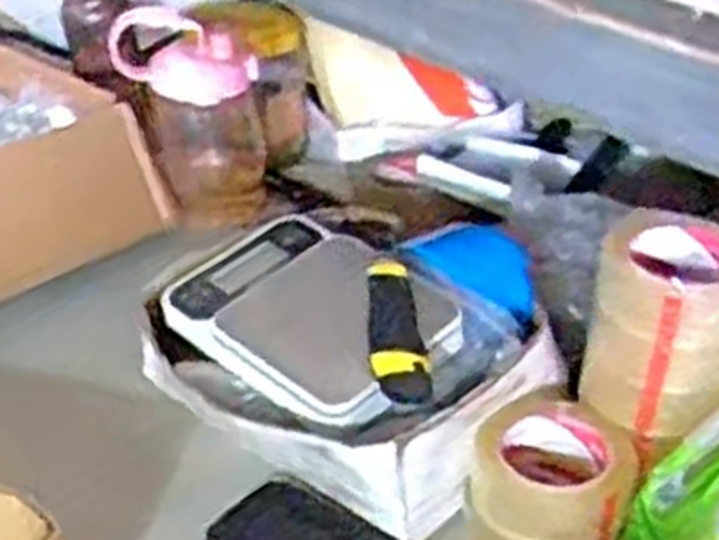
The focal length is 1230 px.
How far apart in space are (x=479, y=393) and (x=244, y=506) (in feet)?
0.61

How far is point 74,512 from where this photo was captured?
984mm

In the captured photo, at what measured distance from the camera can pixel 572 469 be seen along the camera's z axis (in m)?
0.87

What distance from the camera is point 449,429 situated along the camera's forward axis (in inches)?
33.20

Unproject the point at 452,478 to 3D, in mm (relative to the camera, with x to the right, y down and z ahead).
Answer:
(65, 145, 847)

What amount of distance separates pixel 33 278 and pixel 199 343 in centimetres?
23.7

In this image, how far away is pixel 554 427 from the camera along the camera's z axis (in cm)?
87.6

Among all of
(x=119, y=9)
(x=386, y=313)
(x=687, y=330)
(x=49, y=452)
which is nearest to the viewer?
(x=687, y=330)

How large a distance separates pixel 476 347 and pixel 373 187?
0.49m

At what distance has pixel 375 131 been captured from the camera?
1370 millimetres

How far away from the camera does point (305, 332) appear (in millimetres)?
920

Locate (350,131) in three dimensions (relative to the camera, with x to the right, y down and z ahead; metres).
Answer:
(-0.009, -0.153, 1.384)

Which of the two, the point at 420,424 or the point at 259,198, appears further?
the point at 259,198

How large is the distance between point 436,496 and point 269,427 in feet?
0.44

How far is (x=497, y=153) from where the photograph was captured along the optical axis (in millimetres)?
1445

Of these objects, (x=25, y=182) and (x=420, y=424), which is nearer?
(x=420, y=424)

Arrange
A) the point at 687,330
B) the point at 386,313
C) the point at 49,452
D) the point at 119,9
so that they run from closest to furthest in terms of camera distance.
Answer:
the point at 687,330 < the point at 386,313 < the point at 49,452 < the point at 119,9

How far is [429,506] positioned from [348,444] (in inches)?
2.85

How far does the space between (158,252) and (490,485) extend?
1.528ft

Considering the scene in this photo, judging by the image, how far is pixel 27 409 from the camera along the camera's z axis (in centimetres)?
103.8

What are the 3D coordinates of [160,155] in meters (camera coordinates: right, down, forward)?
(-0.192, -0.111, 1.229)

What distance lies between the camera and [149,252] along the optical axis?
118.4cm

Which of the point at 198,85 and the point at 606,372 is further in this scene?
the point at 198,85
